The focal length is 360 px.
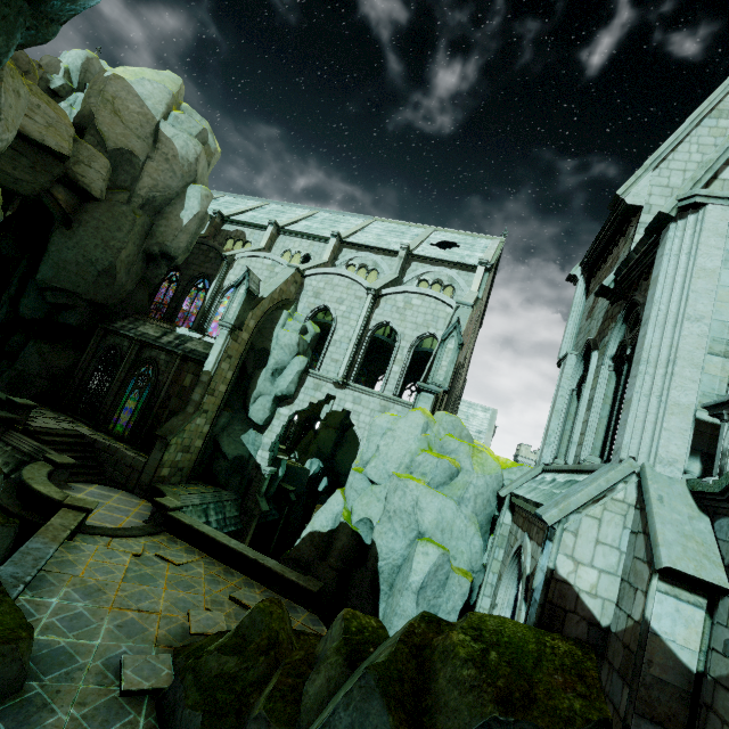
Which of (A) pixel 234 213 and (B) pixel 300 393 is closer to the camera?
(B) pixel 300 393

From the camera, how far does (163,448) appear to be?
18.2 meters

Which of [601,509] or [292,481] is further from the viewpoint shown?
[292,481]

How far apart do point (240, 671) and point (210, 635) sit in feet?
12.5

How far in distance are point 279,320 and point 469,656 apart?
21.3 meters

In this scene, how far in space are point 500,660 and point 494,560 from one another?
8527mm

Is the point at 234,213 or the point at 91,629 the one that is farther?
the point at 234,213

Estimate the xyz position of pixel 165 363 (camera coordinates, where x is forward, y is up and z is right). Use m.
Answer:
(21.50, 0.03, -11.72)

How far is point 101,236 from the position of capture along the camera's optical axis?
2159cm

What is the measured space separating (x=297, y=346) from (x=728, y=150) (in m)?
19.8

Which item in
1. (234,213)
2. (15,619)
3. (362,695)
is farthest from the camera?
(234,213)

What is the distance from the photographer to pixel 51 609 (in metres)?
8.73

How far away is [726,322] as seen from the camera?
6477 mm

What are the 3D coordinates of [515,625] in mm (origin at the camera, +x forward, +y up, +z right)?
(5203, -3732, 2154)

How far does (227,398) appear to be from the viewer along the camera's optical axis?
878 inches

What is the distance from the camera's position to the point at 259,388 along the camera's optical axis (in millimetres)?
22500

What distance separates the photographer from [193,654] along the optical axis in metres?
8.31

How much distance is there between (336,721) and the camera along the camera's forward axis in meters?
4.29

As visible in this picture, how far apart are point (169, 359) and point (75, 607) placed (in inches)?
577

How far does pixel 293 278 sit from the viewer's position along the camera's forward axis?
968 inches

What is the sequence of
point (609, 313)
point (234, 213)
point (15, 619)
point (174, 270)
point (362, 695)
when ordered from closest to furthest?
point (362, 695)
point (15, 619)
point (609, 313)
point (174, 270)
point (234, 213)

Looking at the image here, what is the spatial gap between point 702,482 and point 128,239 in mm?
27243

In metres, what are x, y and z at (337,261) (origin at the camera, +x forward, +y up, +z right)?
(29.44, 8.33, -2.16)
